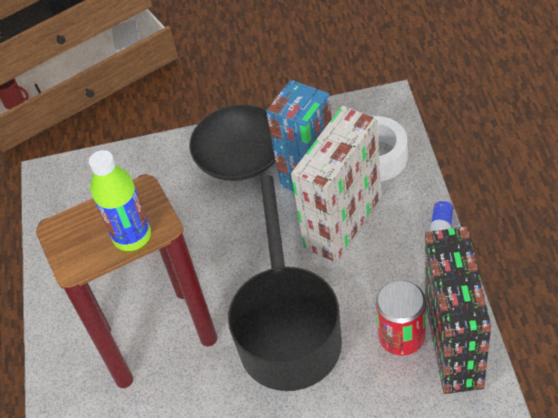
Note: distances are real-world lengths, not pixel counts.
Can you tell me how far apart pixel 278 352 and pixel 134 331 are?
0.245 m

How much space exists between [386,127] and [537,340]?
36.77 inches

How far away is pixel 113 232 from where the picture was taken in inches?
51.17

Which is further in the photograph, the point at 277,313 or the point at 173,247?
the point at 277,313

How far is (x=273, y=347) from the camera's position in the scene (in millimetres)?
1547

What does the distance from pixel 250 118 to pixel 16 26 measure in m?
1.564

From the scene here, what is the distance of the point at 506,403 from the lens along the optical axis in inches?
57.05

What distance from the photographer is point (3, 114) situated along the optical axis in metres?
2.904

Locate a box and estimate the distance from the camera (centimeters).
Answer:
[296, 125], 157.2 centimeters

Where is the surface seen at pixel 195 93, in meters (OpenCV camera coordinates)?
(-0.261, -0.363, 3.065)

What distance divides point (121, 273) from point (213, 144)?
0.307 meters

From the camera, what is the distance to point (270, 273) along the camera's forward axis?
153.2 cm

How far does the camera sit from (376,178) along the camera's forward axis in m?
1.646

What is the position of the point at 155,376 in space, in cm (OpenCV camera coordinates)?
(-19.5, 26.6, 154.6)

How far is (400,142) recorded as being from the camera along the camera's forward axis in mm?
1713

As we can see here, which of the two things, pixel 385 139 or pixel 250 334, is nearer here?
pixel 250 334

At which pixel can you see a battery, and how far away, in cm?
(441, 216), 162.6 cm

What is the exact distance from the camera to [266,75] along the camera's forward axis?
3077 mm

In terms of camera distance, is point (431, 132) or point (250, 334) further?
point (431, 132)
